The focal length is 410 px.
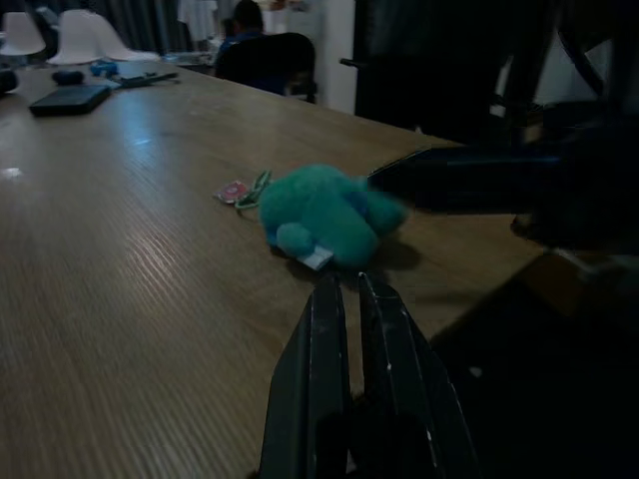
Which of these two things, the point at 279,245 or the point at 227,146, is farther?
the point at 227,146

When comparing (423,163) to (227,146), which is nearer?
(423,163)

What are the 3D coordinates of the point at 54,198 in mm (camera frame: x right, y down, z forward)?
(-237, -28, 360)

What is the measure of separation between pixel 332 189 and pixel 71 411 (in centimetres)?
17.8

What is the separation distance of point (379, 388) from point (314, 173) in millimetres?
214

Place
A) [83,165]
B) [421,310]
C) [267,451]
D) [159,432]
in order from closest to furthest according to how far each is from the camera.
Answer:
[267,451] < [159,432] < [421,310] < [83,165]

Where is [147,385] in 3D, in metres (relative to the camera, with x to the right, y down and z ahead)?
(-0.081, 0.071, 0.187)

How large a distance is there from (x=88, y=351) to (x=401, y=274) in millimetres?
180

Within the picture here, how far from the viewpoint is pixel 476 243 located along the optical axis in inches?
11.61

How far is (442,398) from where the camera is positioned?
0.069m

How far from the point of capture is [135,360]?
200 mm

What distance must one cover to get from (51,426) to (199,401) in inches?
2.33

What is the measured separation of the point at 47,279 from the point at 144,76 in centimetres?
69.0

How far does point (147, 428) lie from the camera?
0.168 meters

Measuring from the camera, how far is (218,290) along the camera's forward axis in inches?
9.77

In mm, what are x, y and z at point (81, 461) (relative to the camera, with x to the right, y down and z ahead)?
(-93, 89, 155)

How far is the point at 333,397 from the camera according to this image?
0.066 metres

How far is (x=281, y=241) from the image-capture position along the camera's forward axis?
10.31 inches

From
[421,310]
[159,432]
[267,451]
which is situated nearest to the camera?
[267,451]

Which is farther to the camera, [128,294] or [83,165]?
[83,165]

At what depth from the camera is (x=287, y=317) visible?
0.228 m

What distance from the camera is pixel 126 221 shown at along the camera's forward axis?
12.77 inches

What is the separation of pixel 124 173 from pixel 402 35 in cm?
78.5
